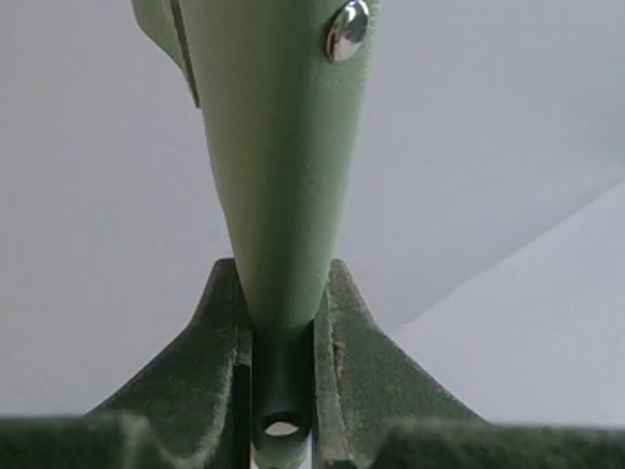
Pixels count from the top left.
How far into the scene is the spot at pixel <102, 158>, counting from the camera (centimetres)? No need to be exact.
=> 68 cm
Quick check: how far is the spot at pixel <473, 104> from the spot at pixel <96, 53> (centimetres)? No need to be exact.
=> 37 cm
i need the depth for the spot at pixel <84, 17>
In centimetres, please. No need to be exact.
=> 63 cm
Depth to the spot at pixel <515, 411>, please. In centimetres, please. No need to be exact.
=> 77 cm
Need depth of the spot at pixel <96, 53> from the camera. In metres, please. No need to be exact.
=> 0.65 m
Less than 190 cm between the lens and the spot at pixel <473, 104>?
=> Yes
